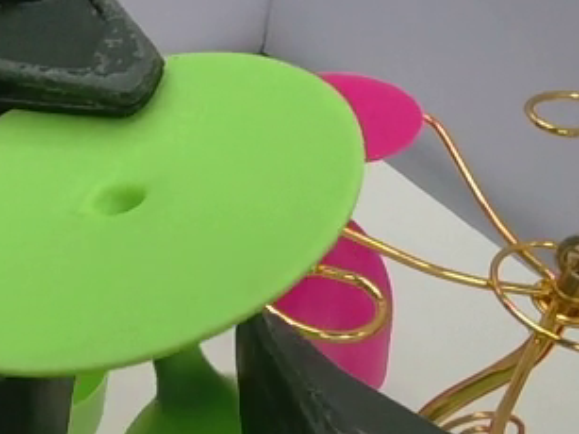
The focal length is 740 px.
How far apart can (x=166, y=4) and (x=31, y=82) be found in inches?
33.33

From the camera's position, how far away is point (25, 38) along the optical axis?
0.440 feet

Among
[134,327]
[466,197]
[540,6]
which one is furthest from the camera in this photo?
[466,197]

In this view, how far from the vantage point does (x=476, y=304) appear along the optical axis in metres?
0.752

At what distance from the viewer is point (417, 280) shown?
0.763 meters

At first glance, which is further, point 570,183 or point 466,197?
point 466,197

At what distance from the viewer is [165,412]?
0.450ft

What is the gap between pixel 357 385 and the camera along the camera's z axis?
101 mm

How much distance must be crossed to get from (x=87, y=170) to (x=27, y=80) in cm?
2.5

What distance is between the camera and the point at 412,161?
3.066 feet

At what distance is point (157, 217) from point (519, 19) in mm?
735

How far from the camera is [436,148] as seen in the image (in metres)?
0.911

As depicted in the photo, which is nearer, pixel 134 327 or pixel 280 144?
pixel 134 327

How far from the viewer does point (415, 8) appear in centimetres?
86.4

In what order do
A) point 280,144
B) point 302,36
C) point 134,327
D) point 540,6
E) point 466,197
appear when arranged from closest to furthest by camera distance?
1. point 134,327
2. point 280,144
3. point 540,6
4. point 466,197
5. point 302,36

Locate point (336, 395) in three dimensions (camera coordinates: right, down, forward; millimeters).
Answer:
(6, 23, 96)

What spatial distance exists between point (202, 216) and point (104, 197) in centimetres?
1.9

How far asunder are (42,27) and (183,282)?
0.070m

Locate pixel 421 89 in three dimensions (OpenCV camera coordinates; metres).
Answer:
(0.150, -0.148, 0.901)

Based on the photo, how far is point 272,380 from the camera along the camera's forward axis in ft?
0.344

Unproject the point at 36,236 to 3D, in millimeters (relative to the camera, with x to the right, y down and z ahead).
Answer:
(-37, 3, 105)

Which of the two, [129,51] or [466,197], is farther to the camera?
[466,197]

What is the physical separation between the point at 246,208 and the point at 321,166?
0.040 feet
